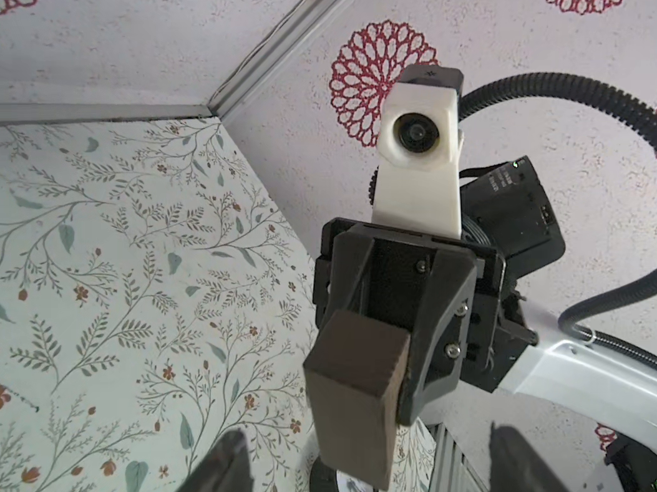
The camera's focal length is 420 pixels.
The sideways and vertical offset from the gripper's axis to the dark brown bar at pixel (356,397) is 5 mm to the left and 25 mm down.
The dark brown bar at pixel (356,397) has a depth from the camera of 137 mm.
